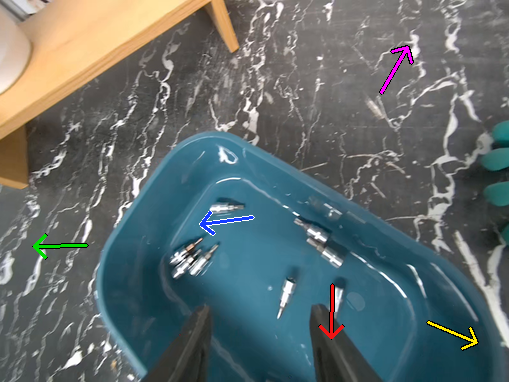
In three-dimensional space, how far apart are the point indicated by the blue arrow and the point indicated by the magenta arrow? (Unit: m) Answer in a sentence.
The point indicated by the blue arrow and the point indicated by the magenta arrow are 0.286 meters apart.
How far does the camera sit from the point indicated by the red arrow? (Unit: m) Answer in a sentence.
The distance between the lens and the point indicated by the red arrow is 0.070 meters.
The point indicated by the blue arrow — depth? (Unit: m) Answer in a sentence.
The z-distance from the camera to the point indicated by the blue arrow is 0.228 meters.
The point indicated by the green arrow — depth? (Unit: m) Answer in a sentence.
The z-distance from the camera to the point indicated by the green arrow is 0.290 meters.
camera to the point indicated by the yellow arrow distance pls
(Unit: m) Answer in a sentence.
The point indicated by the yellow arrow has a depth from the camera of 0.108 meters.
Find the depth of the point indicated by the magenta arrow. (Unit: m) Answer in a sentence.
The camera sees the point indicated by the magenta arrow at a depth of 0.228 meters.
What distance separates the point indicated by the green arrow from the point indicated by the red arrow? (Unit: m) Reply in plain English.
Straight-line distance, the point indicated by the green arrow to the point indicated by the red arrow: 0.385 meters.
